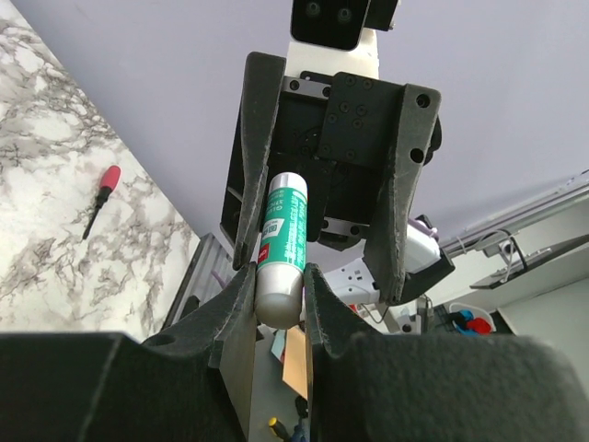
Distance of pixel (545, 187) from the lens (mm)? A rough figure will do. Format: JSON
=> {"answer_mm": 796}
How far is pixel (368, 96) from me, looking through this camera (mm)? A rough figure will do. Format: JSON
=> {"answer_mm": 204}
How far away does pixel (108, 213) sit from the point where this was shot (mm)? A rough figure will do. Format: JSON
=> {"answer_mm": 585}
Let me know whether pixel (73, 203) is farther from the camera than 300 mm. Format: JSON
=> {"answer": true}
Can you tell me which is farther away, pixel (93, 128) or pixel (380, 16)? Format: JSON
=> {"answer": "pixel (93, 128)"}
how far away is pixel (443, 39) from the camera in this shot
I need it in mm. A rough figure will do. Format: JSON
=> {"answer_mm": 636}
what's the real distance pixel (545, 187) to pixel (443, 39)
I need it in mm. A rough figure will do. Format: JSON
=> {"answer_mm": 415}
